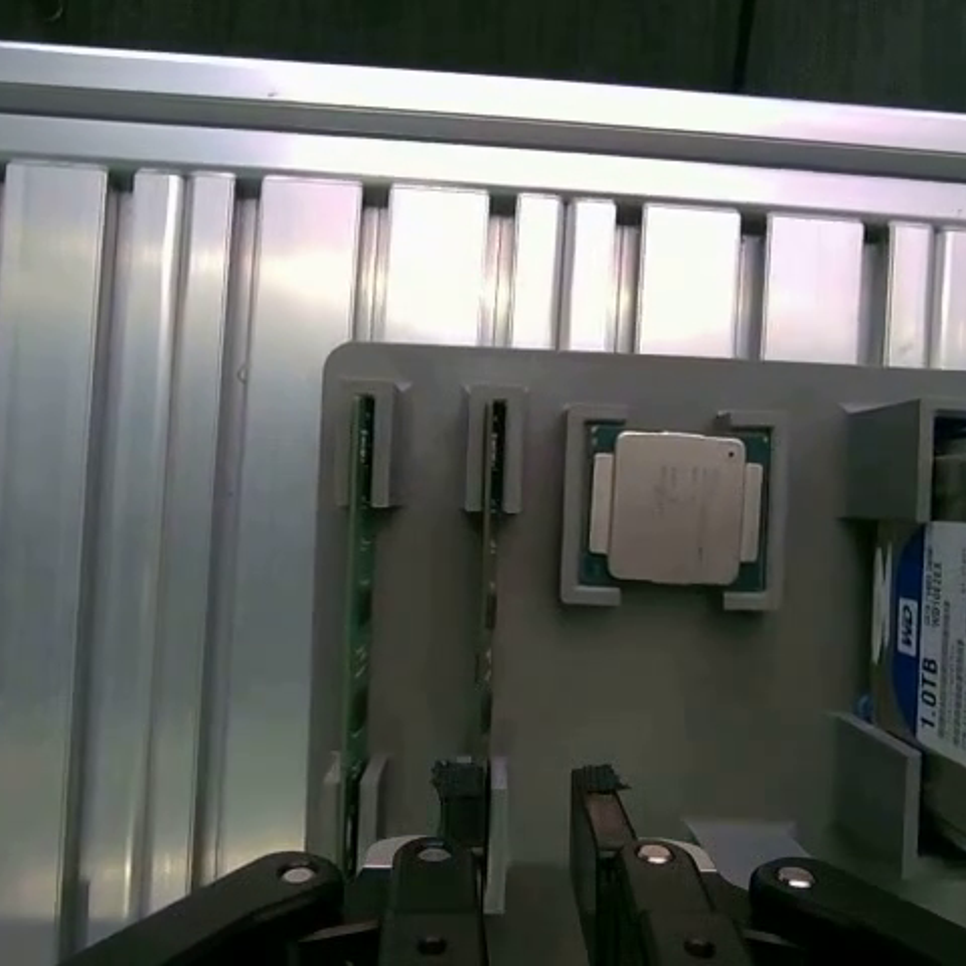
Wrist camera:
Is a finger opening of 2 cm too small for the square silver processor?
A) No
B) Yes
B
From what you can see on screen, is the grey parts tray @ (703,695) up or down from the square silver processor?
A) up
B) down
B
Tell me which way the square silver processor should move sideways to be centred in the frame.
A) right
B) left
B
